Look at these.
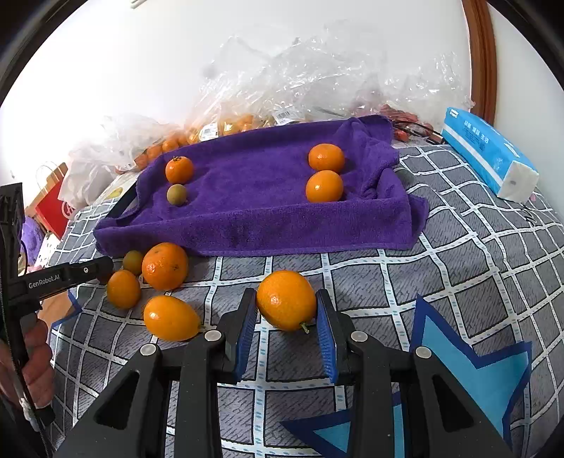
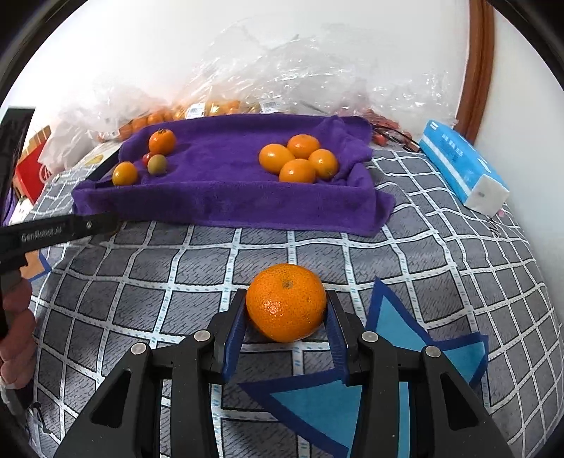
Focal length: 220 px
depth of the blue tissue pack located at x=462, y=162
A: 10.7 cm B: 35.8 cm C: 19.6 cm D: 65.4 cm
C

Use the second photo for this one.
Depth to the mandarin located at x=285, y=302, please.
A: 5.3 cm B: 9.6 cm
B

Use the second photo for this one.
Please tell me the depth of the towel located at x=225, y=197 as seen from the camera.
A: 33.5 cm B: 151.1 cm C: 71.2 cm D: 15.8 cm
D

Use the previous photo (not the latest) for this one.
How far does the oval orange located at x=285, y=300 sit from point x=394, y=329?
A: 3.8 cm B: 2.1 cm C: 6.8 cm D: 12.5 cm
C

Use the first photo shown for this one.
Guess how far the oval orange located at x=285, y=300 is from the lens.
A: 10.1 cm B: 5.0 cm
A

